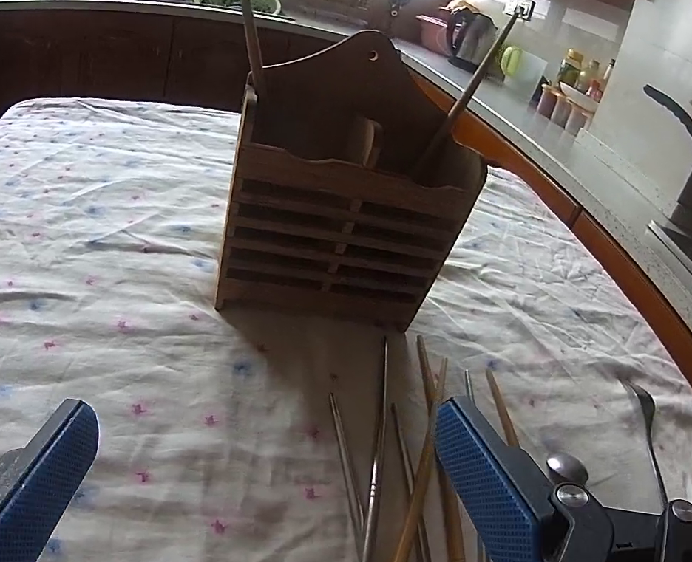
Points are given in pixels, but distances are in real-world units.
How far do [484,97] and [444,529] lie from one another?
1.062 meters

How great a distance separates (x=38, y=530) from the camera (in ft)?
0.211

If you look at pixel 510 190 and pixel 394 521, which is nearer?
pixel 394 521

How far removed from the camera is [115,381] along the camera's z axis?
22.1 cm

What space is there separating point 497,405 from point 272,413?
161 millimetres

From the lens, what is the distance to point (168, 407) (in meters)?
0.222

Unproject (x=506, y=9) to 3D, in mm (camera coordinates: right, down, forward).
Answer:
(741, -1132, 1623)

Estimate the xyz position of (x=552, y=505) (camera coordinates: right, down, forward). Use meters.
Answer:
(0.041, 0.041, 0.072)

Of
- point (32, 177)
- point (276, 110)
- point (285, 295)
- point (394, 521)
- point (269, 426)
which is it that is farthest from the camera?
point (32, 177)

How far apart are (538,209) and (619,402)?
1.213 ft

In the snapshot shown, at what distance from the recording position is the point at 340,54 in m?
0.264

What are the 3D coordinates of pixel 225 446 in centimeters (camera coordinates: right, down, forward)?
(-5.9, 8.4, 21.5)

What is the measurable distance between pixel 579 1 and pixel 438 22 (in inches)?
23.29

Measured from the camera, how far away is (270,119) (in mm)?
272

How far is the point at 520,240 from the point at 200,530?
1.585ft

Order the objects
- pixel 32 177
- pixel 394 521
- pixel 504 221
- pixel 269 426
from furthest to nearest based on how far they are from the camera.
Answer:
1. pixel 504 221
2. pixel 32 177
3. pixel 269 426
4. pixel 394 521

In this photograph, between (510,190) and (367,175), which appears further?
(510,190)

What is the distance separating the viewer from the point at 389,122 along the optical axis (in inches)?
11.55

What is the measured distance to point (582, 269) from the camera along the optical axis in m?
0.533

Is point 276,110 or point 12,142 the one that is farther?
point 12,142

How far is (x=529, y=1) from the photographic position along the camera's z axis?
1.484 metres

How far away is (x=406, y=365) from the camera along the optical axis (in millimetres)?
309

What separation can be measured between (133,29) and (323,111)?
119.6 cm
